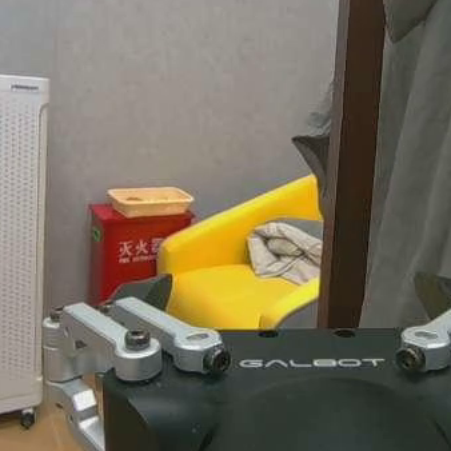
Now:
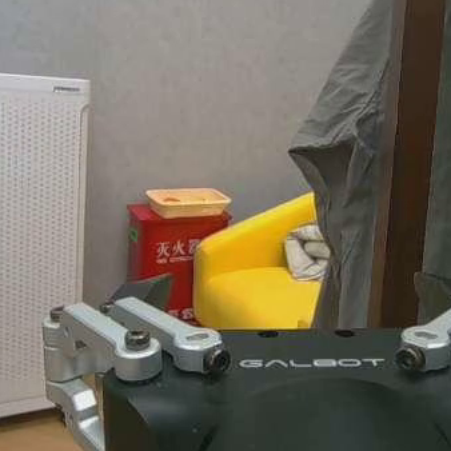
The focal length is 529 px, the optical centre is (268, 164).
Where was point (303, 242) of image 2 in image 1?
[266, 239]
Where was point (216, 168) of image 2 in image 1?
[179, 167]
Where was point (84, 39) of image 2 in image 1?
[43, 37]
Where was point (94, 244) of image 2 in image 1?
[54, 244]
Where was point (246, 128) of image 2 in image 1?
[208, 127]
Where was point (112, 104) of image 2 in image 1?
[72, 103]
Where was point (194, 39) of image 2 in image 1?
[155, 37]
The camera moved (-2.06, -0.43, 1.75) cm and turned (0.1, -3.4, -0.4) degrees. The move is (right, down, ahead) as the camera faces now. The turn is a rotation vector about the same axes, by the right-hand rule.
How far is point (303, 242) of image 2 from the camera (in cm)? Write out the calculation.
In image 1: (266, 239)
Lens distortion: small
Corrected for the turn = (266, 239) rotated by (-0.1, 3.4, 0.4) degrees = (297, 240)
Shift in x = 297 - 303 = -6 px, too small to triangulate
Depth ≈ 179.3 cm
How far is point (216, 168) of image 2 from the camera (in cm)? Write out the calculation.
In image 1: (179, 167)
Lens distortion: small
Corrected for the turn = (179, 167) rotated by (-0.1, 3.4, 0.4) degrees = (211, 167)
Shift in x = 211 - 216 = -5 px, too small to triangulate
Depth ≈ 199.5 cm
